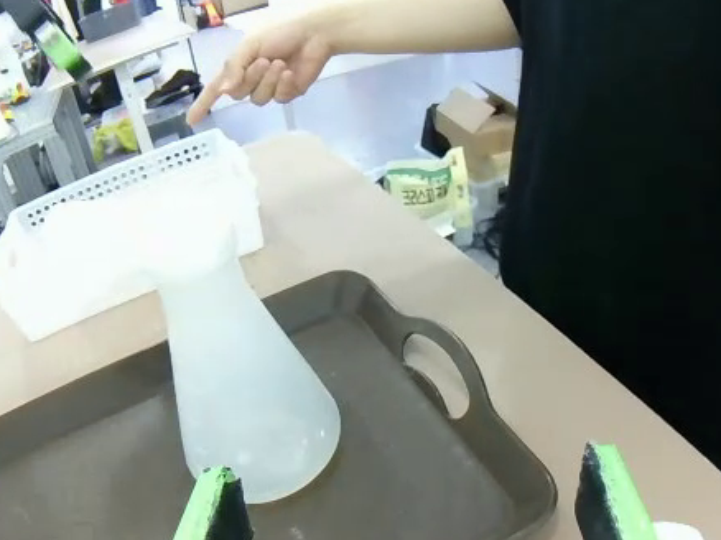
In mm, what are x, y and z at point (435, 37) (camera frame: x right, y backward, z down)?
(65, -514, -212)

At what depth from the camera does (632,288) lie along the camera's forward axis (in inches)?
16.03

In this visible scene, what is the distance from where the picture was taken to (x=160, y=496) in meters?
0.36

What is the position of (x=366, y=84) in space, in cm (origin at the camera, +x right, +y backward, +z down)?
(2.6, -386.2, -123.2)

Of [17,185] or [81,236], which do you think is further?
[17,185]

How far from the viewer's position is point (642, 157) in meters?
0.36

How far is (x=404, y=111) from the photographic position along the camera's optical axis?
10.923ft

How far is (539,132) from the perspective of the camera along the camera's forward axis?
1.478 ft

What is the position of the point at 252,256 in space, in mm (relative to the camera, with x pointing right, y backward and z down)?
(-109, -599, -15)

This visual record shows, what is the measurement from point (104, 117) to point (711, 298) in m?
4.04

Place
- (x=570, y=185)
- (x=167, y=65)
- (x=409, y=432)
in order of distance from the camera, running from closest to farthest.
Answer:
(x=409, y=432) < (x=570, y=185) < (x=167, y=65)

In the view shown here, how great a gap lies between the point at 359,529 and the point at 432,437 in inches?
3.12

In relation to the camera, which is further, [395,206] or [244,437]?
[395,206]

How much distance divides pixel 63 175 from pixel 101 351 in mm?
1912

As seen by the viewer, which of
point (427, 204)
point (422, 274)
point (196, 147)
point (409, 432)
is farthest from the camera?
point (427, 204)

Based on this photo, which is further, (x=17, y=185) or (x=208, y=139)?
(x=17, y=185)

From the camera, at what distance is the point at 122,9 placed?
2.60 m

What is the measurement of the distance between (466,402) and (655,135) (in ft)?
0.71

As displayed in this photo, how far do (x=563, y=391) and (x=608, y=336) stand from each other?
90 mm

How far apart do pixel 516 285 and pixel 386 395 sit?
0.640 ft

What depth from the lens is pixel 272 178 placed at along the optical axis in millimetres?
751

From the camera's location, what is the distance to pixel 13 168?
2442 mm

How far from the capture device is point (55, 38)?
44.4 cm
